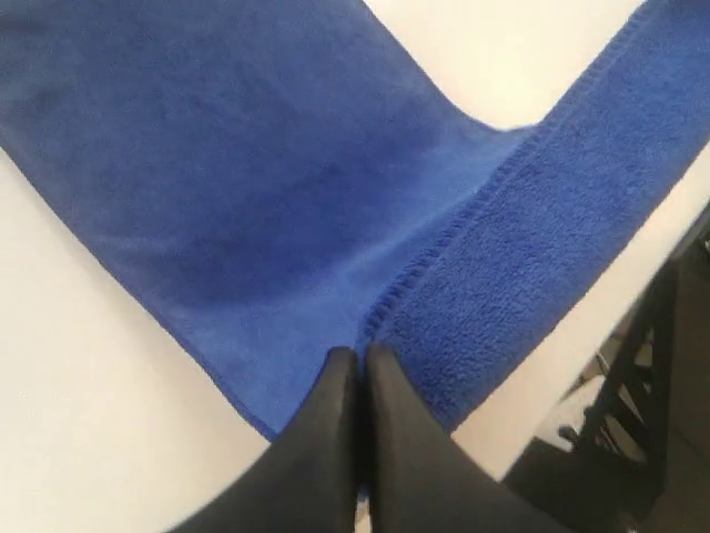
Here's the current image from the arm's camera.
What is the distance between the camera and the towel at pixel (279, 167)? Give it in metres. 0.383 metres
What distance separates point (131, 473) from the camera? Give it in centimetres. 30.8 centimetres
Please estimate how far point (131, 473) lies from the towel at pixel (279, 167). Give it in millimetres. 209 millimetres
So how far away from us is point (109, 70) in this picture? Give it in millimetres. 371 millimetres
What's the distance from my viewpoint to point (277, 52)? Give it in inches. 16.2 inches
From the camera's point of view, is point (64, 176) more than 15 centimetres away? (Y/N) Y
